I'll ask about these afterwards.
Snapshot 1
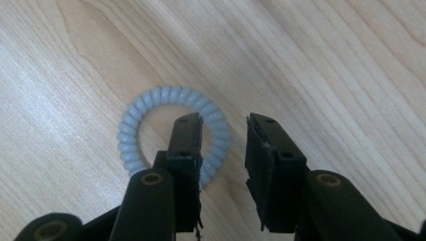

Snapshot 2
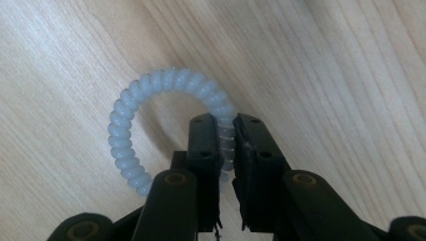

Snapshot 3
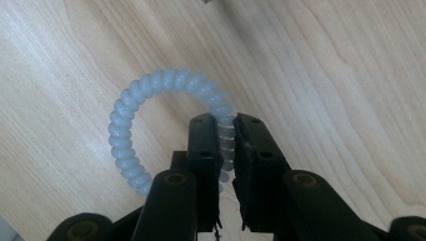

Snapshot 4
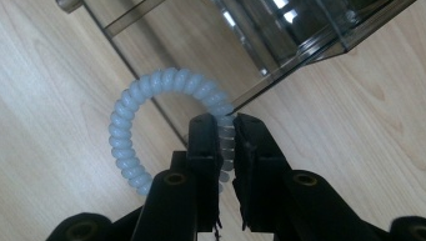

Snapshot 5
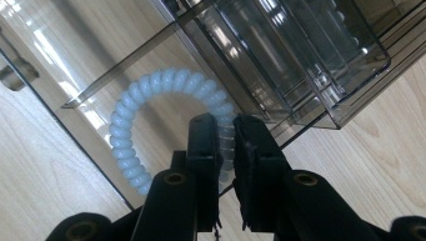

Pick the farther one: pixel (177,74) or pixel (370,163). pixel (370,163)
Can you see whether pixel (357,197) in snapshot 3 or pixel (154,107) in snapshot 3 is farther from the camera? pixel (357,197) in snapshot 3
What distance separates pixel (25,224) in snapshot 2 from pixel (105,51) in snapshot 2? 102 mm
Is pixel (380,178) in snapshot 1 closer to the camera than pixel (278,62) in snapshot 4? yes
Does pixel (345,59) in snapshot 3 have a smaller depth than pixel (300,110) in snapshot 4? yes
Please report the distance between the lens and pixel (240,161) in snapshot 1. 139 mm
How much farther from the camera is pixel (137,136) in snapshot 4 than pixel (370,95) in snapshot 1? 70 mm
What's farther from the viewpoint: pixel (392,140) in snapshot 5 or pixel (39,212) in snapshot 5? pixel (392,140) in snapshot 5
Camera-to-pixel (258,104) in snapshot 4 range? 239 mm
